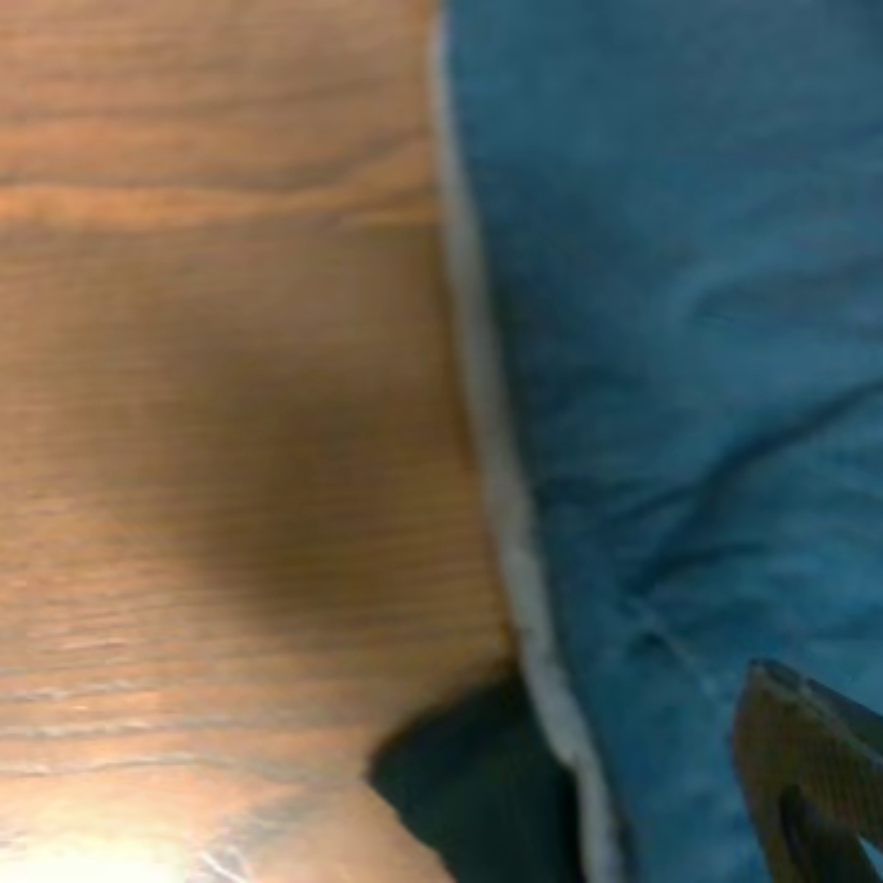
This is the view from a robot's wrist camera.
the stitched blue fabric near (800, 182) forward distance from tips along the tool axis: 22.7 centimetres
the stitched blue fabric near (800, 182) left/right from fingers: 16.7 centimetres right
